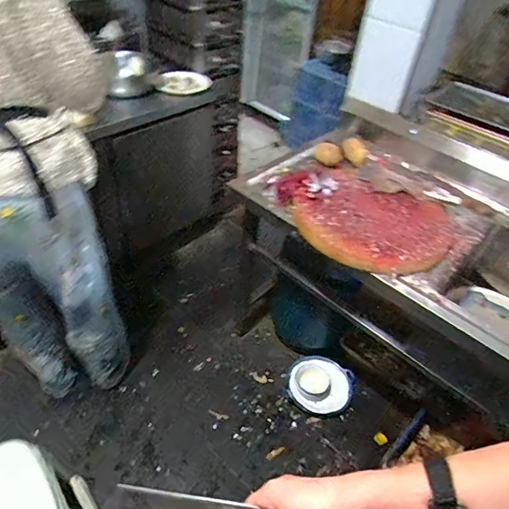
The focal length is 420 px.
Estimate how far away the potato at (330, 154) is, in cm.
137.2
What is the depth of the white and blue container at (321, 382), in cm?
164.4
